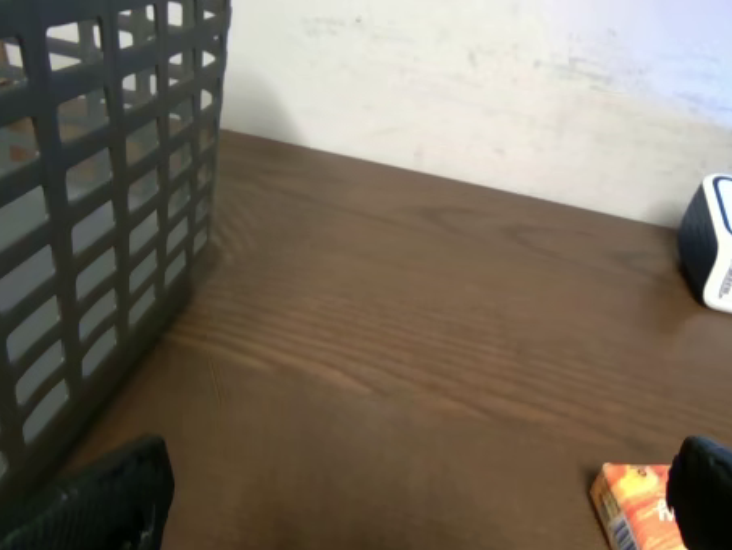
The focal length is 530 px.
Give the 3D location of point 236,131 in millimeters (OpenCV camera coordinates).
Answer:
(-150, -168, 634)

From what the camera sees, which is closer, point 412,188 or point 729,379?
point 729,379

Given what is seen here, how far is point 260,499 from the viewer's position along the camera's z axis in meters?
0.259

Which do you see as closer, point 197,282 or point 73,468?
point 73,468

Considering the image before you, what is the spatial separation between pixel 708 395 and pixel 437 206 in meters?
0.301

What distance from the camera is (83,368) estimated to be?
24.9 cm

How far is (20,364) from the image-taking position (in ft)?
0.631

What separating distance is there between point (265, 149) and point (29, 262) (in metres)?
0.428

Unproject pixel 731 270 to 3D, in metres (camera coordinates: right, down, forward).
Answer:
(0.314, -0.004, 0.420)

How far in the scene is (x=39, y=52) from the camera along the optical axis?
0.160 meters

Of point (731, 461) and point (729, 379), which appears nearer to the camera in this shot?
point (731, 461)

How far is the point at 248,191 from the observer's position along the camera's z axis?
20.22 inches

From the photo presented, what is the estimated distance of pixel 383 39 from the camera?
1.782 ft

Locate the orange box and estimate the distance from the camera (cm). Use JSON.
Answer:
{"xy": [643, 516], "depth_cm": 23.4}

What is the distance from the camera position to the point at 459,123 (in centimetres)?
56.9

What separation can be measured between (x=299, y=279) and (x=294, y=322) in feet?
0.167

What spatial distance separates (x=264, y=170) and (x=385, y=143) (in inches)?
5.54

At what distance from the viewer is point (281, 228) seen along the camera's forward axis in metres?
0.468
